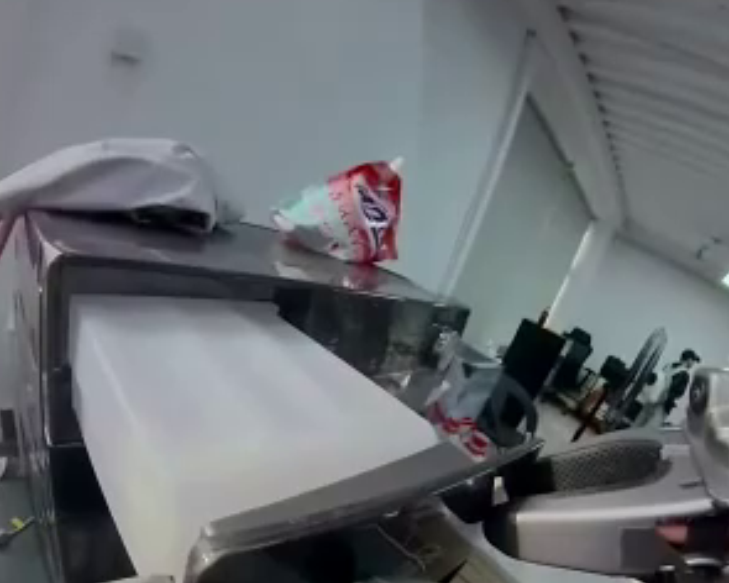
Operator: Camera distance of the spot at (248, 470)? Tell me briefly.
Robot: 12.4 cm from the camera.
Operator: For the spot at (473, 319) and the spot at (102, 463), which is farther from the camera? Answer in a sentence.
Robot: It's the spot at (473, 319).
Operator: Work out which of the spot at (549, 250) and the spot at (352, 119) is closer to the camera. Answer in a sentence.
Robot: The spot at (352, 119) sits closer.
Operator: The spot at (243, 314) to the spot at (92, 376), how far? Tell me briefly.
Robot: Just about 11.6 cm.
